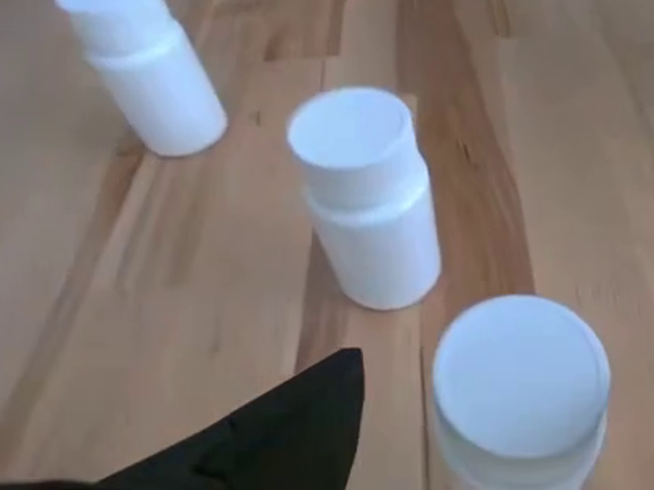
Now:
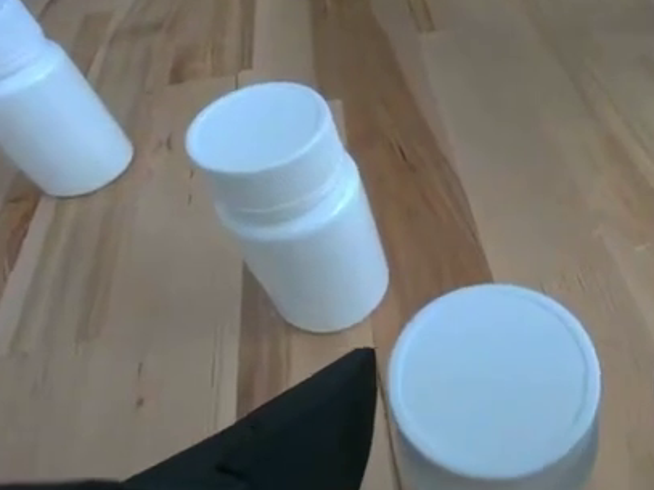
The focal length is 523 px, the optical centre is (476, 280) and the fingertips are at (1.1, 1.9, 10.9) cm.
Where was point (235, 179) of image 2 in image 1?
[325, 171]
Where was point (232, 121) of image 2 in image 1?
[328, 121]
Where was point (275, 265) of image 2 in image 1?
[345, 247]
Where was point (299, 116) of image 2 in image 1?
[384, 124]
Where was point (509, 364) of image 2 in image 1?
[533, 365]
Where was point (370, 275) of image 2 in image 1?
[425, 266]
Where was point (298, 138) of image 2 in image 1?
[380, 144]
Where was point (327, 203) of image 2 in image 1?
[397, 200]
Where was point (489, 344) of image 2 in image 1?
[519, 346]
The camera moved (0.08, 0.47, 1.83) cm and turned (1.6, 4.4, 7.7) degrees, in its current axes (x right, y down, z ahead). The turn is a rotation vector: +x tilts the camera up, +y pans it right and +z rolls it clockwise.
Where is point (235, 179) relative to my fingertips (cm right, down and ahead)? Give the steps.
In image 1: (325, 171)
Lens distortion: small
Without the rotation = (325, 171) rotated by (-1.6, -4.4, -7.7) degrees = (269, 208)
Parallax in x = 269 - 235 = 34 px
Pixels from centre = 269 - 476 = -207 px
Depth = (focal length · move right - pixels from centre · move ahead) / parallax = (523 · 0.08 - (-207) · 1.83) / 34 = (41.84 - (-378.81)) / 34 = 420.65 / 34 = 12.4 cm
Right of the camera = (x - centre x) · depth / focal length = (235 - 476) · 12.4 / 523 = -5.7 cm
Down from the camera = (y - centre y) · depth / focal length = (179 - 280) · 12.4 / 523 = -2.4 cm
Offset = (right, down, depth) - fingertips = (-5.7, -2.4, 12.4) - (1.1, 1.9, 10.9) = (-6.8, -4.3, 1.5) cm
Between the fingers? no
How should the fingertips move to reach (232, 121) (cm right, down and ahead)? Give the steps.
In image 1: (328, 121)
Lens distortion: small
Without the rotation = (328, 121) rotated by (-1.6, -4.4, -7.7) degrees = (265, 157)
Parallax in y = 157 - 121 = 36 px
Pixels from centre = 157 - 280 = -123 px
Depth = (focal length · move down - pixels from centre · move ahead) / parallax = (523 · 0.47 - (-123) · 1.83) / 36 = (245.81 - (-225.09)) / 36 = 470.9 / 36 = 13.1 cm
Right of the camera = (x - centre x) · depth / focal length = (232 - 476) · 13.1 / 523 = -6.1 cm
Down from the camera = (y - centre y) · depth / focal length = (121 - 280) · 13.1 / 523 = -4.0 cm
Offset = (right, down, depth) - fingertips = (-6.1, -4.0, 13.1) - (1.1, 1.9, 10.9) = (-7.2, -5.9, 2.2) cm
Between the fingers? no
